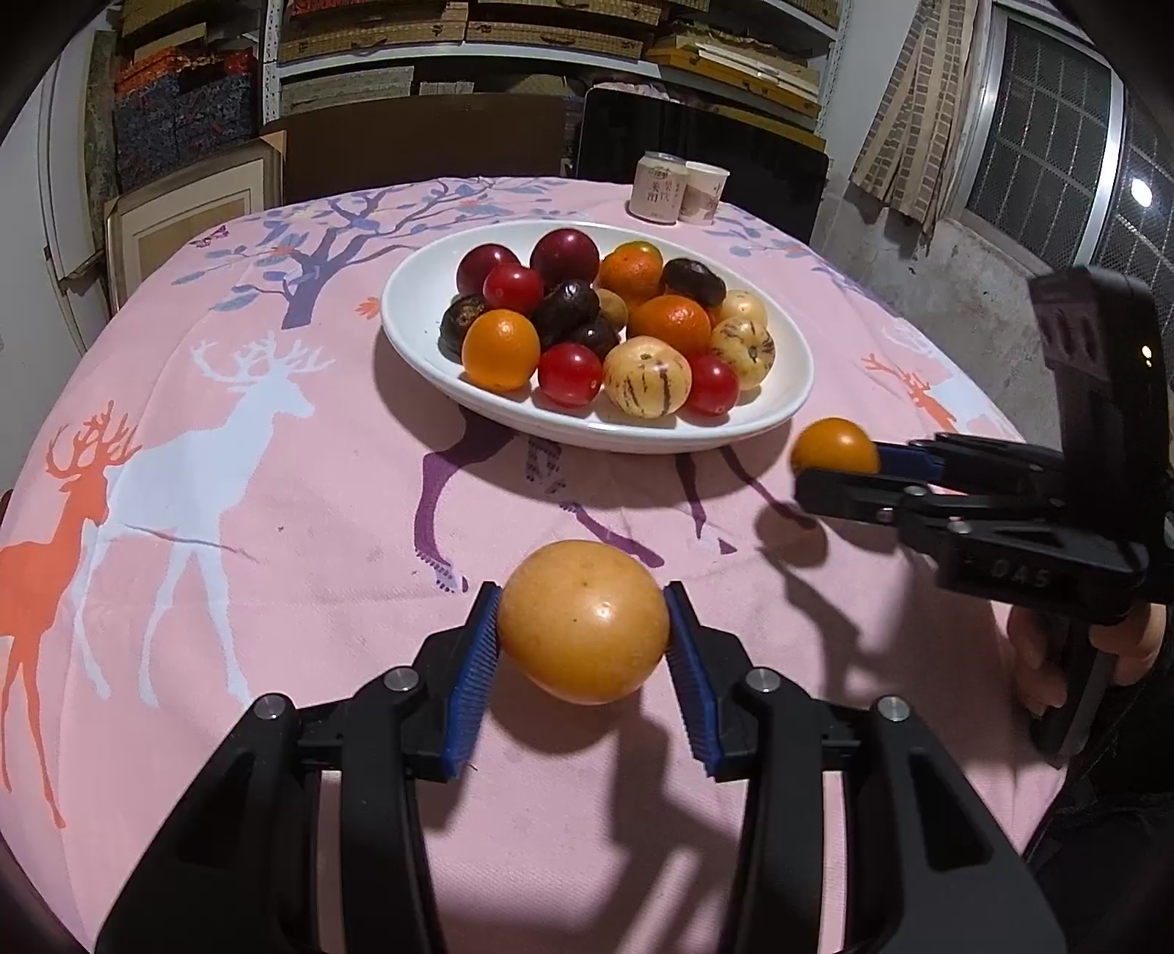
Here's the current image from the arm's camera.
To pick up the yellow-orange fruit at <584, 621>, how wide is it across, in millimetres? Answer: 43 millimetres, roughly.
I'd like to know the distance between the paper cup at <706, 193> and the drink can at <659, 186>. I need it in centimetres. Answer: Around 7.8 centimetres.
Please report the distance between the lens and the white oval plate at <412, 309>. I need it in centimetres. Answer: That's 22.8 centimetres.
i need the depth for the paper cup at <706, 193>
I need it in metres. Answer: 0.486 metres, roughly.
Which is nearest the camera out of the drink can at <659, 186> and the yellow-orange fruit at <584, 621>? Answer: The yellow-orange fruit is closest.
